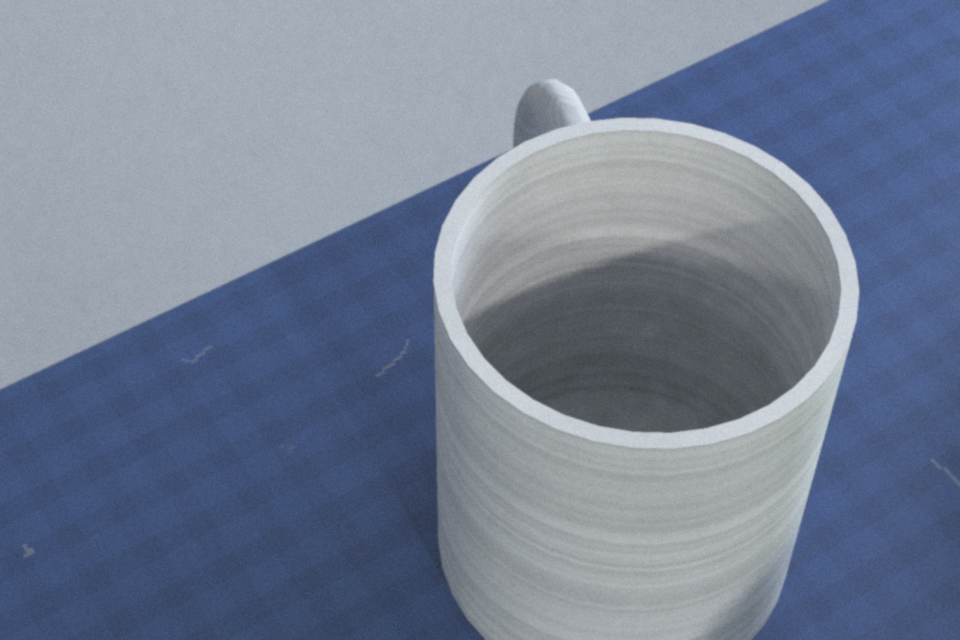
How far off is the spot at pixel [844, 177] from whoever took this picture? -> The distance from the camera to the spot at pixel [844, 177] is 44.8cm.
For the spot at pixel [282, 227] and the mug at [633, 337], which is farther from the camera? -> Checking the spot at pixel [282, 227] against the mug at [633, 337], the farther from the camera turns out to be the spot at pixel [282, 227].
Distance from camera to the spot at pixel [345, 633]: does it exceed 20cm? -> Yes.
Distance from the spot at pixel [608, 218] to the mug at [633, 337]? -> A straight line from the mug at [633, 337] to the spot at pixel [608, 218] would be 3.9cm long.
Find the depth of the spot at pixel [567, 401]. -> The spot at pixel [567, 401] has a depth from the camera of 40.2cm.
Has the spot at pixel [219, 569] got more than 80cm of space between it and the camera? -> No.
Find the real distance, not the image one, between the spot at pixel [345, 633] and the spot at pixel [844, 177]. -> The direct distance between the spot at pixel [345, 633] and the spot at pixel [844, 177] works out to 16.8cm.
